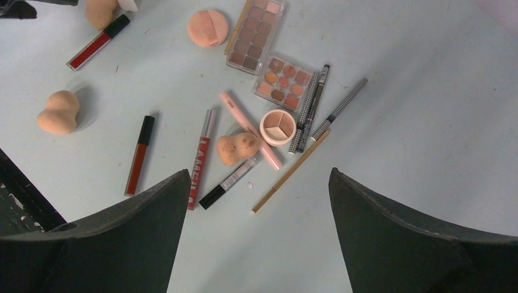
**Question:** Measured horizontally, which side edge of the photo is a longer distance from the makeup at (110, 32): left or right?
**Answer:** right

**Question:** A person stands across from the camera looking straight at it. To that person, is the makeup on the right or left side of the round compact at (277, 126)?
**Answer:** right

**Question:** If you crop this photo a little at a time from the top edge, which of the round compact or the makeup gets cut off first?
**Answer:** the makeup

